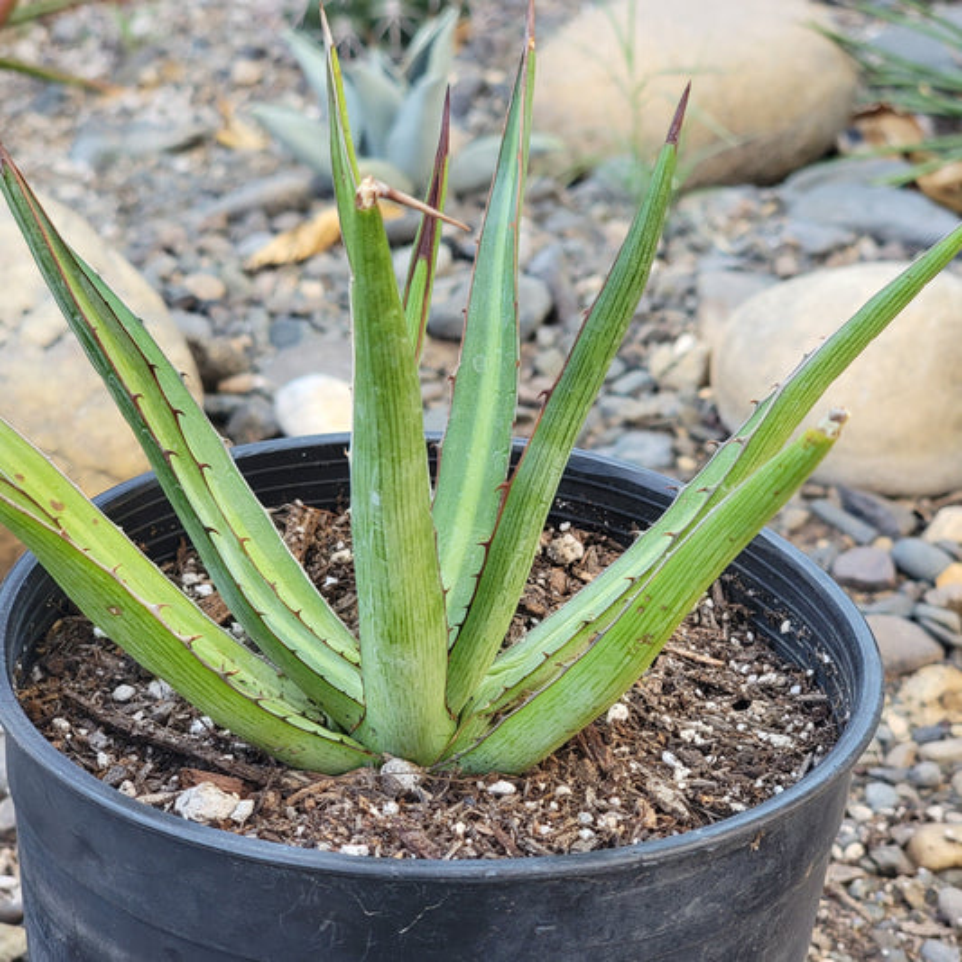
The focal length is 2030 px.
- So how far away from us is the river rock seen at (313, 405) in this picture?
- 73.0 cm
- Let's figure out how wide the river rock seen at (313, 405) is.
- 2.8 cm
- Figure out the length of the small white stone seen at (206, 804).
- 1.4 cm
